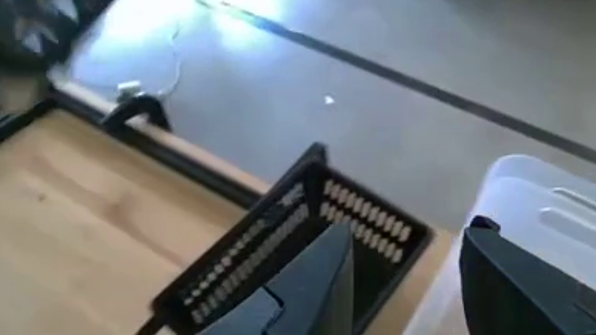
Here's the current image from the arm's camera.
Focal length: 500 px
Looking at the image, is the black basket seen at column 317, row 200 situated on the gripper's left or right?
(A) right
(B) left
(B) left
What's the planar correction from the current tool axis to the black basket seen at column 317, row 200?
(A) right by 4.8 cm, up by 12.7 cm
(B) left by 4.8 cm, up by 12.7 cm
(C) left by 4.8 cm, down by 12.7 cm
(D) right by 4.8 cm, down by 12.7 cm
(C) left by 4.8 cm, down by 12.7 cm
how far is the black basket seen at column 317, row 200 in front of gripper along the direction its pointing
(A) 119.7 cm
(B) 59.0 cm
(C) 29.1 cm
(C) 29.1 cm
